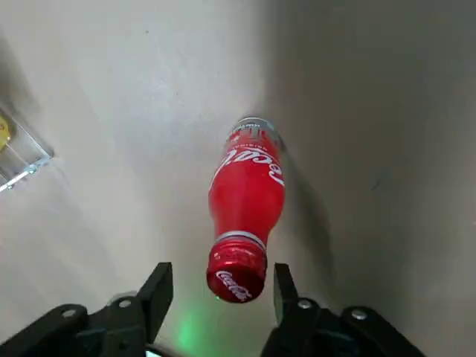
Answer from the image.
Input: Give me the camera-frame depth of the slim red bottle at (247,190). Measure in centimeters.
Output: 17.1
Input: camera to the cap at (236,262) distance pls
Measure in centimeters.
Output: 12.7
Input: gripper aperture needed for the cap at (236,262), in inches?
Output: 1.0
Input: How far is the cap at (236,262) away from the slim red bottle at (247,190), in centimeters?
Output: 5.4
